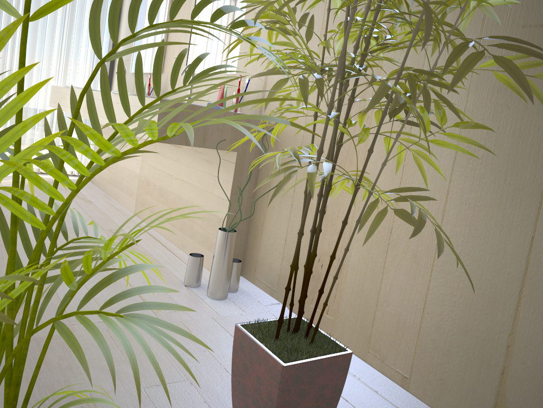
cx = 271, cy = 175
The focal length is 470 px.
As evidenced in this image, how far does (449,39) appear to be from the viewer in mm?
1103

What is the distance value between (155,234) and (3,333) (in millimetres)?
2129

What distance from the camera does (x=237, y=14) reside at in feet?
8.26

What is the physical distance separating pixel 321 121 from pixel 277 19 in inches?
10.9

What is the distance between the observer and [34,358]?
51.4 inches

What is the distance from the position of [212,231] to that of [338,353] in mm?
1305

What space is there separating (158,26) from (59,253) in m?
1.82

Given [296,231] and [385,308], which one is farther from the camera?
[296,231]

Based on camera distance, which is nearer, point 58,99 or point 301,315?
point 301,315

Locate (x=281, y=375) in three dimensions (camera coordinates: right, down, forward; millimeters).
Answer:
(21, 409, 962)

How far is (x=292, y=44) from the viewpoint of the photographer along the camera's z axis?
3.30 ft

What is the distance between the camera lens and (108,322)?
635 mm

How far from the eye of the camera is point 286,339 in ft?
3.55

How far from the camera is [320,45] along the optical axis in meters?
1.94

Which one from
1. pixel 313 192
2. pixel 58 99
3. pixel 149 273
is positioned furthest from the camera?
pixel 58 99

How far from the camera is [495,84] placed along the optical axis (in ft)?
4.30

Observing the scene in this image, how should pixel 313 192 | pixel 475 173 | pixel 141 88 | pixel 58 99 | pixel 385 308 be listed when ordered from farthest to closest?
pixel 58 99 > pixel 385 308 > pixel 475 173 > pixel 313 192 > pixel 141 88

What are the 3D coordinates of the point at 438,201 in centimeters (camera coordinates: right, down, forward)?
(51, 8, 143)

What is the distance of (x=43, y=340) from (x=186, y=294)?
0.63 metres

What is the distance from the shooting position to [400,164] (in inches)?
49.3

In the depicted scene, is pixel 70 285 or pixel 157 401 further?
pixel 157 401

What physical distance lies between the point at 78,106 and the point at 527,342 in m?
1.18

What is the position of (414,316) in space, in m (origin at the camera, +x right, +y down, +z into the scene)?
(0.45, 0.44, 1.47)
